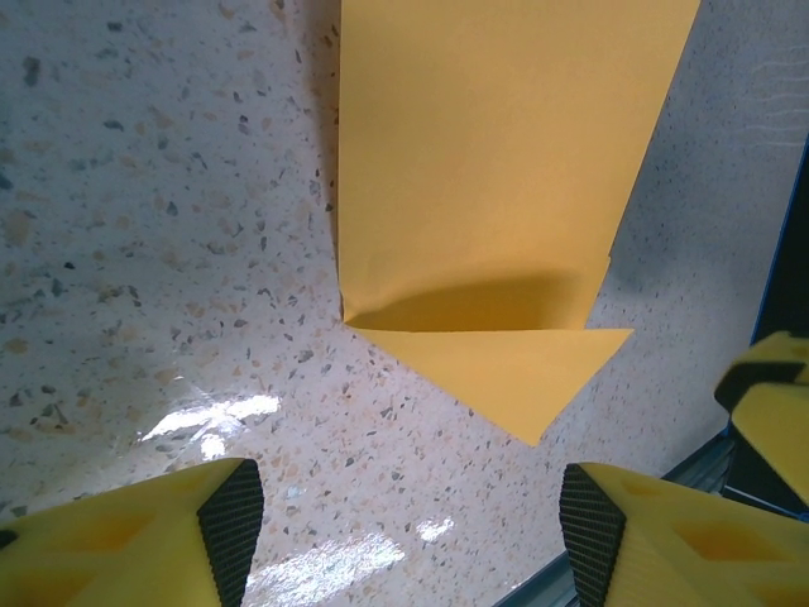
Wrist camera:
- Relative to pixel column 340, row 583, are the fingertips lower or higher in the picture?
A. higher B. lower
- A. higher
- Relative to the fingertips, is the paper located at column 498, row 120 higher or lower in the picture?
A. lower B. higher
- B. higher
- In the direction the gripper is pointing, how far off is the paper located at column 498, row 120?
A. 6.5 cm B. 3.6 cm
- A. 6.5 cm
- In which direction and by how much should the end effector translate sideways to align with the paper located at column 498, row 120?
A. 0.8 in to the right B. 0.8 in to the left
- A. 0.8 in to the right
